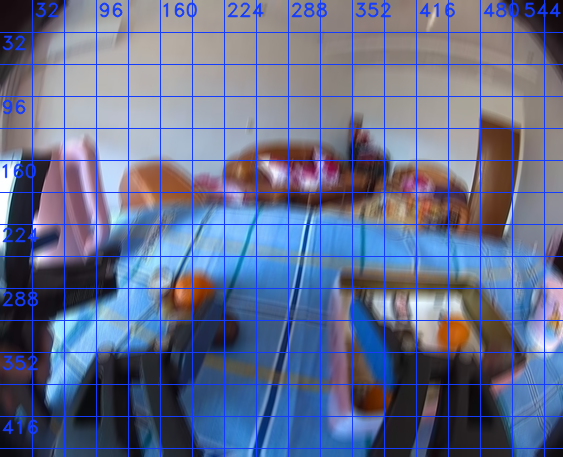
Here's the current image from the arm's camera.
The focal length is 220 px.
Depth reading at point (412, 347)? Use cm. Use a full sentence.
Seen from the camera, point (412, 347) lies at a depth of 6.5 centimeters.
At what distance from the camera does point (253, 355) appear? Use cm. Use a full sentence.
In camera coordinates, point (253, 355) has a depth of 17.2 centimeters.
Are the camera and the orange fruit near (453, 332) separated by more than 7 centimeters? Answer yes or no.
yes
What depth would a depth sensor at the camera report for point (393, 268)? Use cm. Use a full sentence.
The range from the camera to point (393, 268) is 25.6 centimeters.
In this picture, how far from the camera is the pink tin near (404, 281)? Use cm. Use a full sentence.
The range from the camera to the pink tin near (404, 281) is 21.7 centimeters.
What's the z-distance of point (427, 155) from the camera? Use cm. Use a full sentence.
The distance from the camera to point (427, 155) is 305.0 centimeters.
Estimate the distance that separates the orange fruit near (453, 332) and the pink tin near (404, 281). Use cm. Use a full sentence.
The distance separating the orange fruit near (453, 332) and the pink tin near (404, 281) is roughly 8.5 centimeters.
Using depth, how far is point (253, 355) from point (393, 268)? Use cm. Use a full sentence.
From point (253, 355) to point (393, 268) it is 20.2 centimeters.
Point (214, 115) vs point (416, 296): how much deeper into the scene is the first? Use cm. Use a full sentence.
Along the optical axis, point (214, 115) lies beyond point (416, 296) by 181.0 centimeters.
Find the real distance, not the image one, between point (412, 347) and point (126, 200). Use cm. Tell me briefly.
Straight-line distance, point (412, 347) to point (126, 200): 166.6 centimeters.
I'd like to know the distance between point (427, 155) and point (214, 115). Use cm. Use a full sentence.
Taking depth into account, point (427, 155) and point (214, 115) are 353.1 centimeters apart.
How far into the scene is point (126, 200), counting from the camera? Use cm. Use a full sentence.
From the lens, point (126, 200) is about 121.2 centimeters away.
